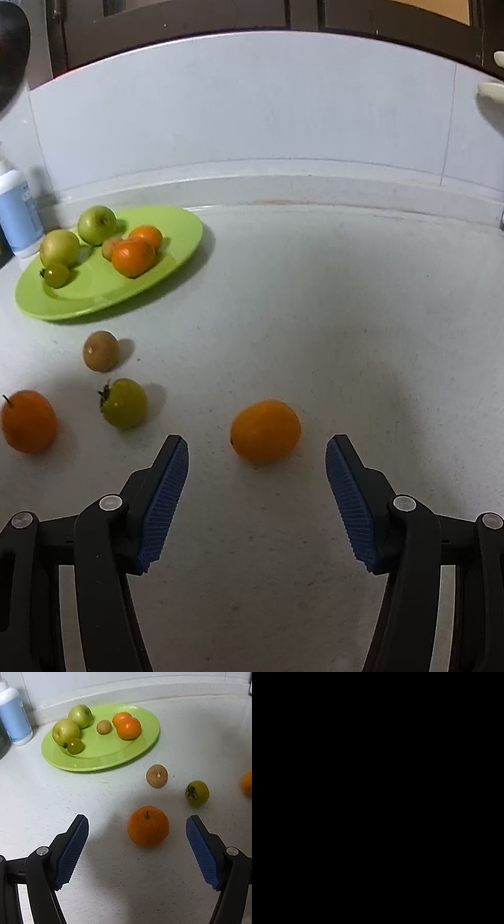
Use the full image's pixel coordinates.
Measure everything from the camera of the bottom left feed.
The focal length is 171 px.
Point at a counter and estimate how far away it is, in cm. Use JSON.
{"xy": [195, 740], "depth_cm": 29.1}
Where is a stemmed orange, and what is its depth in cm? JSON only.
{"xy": [148, 826], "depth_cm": 14.7}
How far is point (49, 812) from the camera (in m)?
0.20
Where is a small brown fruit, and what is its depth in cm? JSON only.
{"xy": [157, 776], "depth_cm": 20.5}
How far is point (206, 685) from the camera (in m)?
0.44
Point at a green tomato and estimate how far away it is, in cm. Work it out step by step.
Location: (196, 793)
Edge pixels: (191, 781), (203, 805)
Apparent size = sqrt((203 - 191)**2 + (805 - 781)**2) = 27 px
Actual size ~ 3.0 cm
Distance = focal length * actual size / apparent size = 171 * 3.0 / 27 = 19.0 cm
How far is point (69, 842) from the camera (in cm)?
8.2
